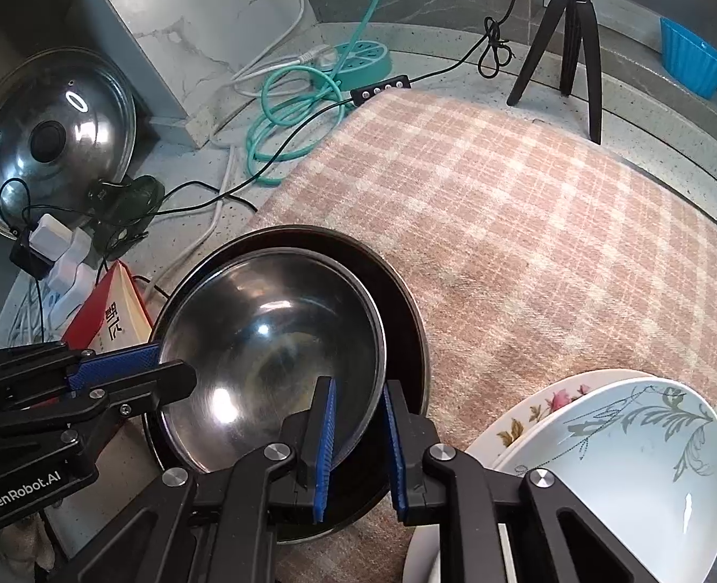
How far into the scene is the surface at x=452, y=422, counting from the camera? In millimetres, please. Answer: 166 mm
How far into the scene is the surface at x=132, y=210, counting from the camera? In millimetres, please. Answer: 362 mm
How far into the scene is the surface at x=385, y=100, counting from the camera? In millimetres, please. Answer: 293 mm
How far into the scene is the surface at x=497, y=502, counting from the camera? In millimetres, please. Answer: 63 mm
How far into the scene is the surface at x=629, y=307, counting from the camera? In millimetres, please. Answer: 165 mm
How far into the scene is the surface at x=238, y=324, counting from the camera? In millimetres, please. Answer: 163 mm
